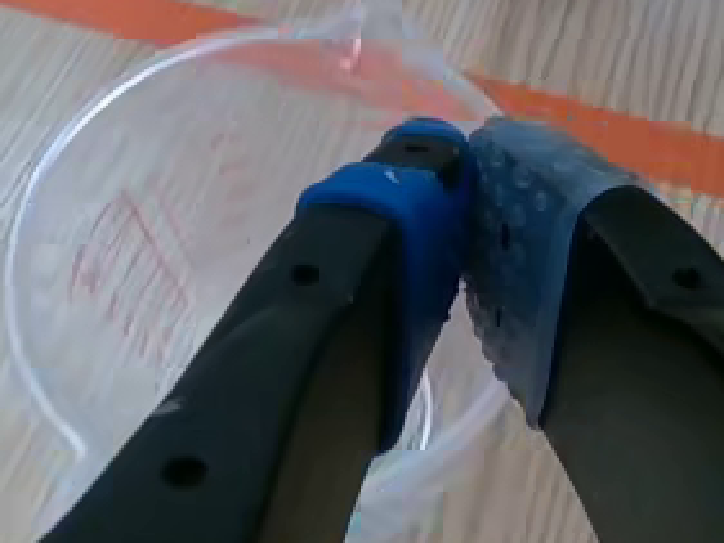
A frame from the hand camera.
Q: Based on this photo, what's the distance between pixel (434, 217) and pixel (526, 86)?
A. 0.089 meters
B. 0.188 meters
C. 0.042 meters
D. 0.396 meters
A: B
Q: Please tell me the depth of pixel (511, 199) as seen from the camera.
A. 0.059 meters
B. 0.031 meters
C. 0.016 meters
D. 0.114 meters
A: D
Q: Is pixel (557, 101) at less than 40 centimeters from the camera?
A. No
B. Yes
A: B
